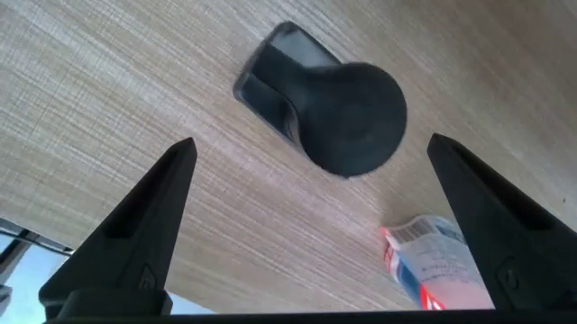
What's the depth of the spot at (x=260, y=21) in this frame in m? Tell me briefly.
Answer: 0.187 metres from the camera.
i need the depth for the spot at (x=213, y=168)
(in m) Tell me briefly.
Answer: 0.204 metres or so.
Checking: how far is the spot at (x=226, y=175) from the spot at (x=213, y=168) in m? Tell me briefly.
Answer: About 0.010 metres.
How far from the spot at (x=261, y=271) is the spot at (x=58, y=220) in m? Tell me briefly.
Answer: The distance is about 0.147 metres.
